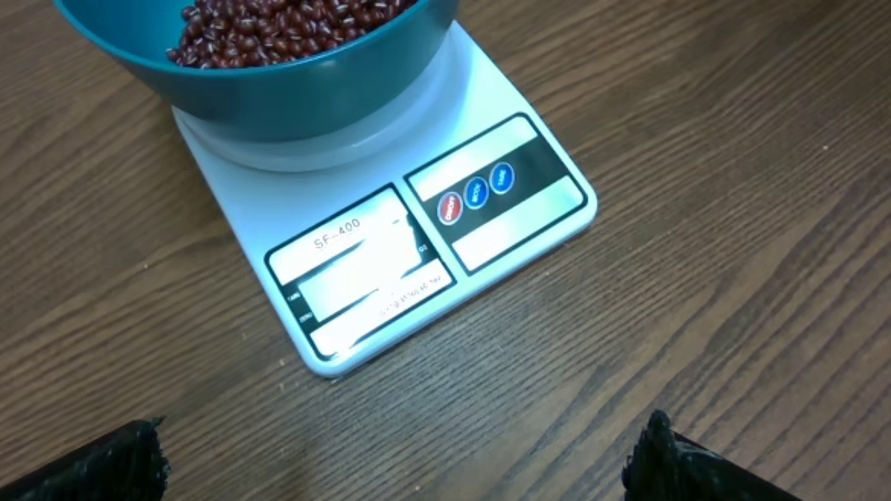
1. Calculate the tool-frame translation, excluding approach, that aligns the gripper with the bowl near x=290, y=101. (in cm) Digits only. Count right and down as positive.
(-3.9, -5.1)
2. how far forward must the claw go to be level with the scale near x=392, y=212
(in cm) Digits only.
14.5
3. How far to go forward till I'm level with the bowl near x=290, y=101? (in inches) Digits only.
4.3
